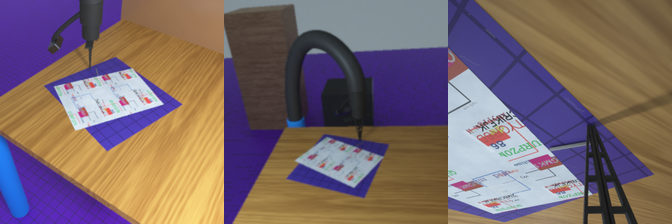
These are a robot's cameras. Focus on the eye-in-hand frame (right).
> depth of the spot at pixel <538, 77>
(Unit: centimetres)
10.6cm
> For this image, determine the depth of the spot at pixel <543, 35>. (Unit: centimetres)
8.8cm
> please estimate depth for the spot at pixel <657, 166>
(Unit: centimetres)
18.4cm
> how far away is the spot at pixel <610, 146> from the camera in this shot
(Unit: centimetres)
15.7cm
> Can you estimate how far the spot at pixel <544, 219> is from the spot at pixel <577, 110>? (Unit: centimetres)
31.6cm
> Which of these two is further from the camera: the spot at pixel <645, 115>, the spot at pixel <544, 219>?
the spot at pixel <544, 219>
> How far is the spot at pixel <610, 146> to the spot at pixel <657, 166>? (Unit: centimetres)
7.7cm
